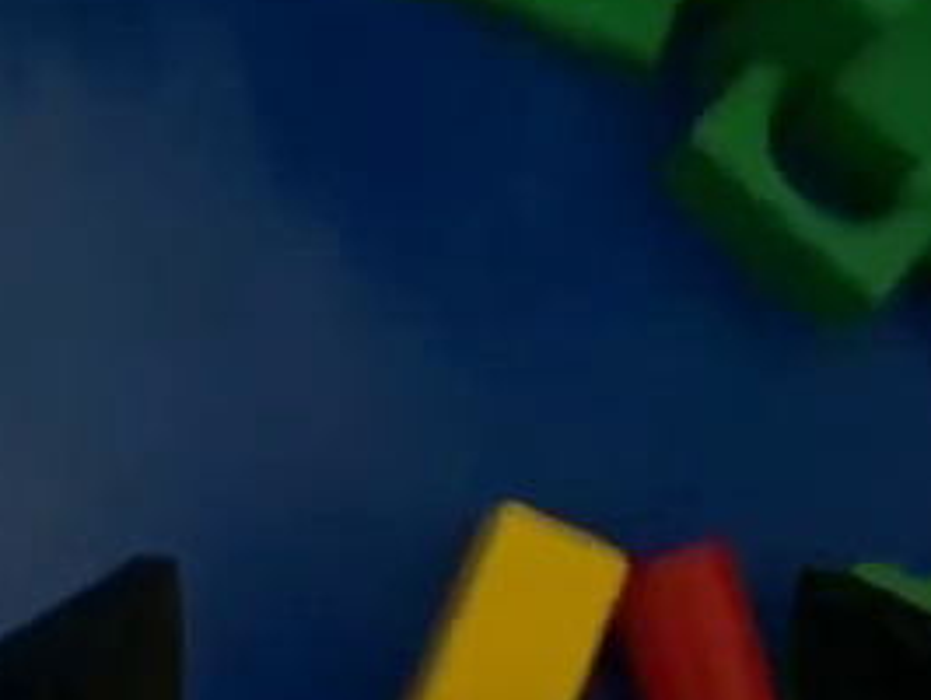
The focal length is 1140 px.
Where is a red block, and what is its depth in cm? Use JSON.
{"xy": [708, 698], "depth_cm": 23.4}
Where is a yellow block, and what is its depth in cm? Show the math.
Location: (512, 666)
Edge pixels: (435, 633), (581, 693)
Size in pixels = √((581 - 435)² + (693 - 633)²) = 158 px
True size ≈ 3.2 cm
Distance = focal length × true size / size in pixels = 1140 × 3.2 / 158 = 23.1 cm
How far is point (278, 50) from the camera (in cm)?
28.4
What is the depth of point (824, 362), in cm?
28.9
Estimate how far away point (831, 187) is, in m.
0.281
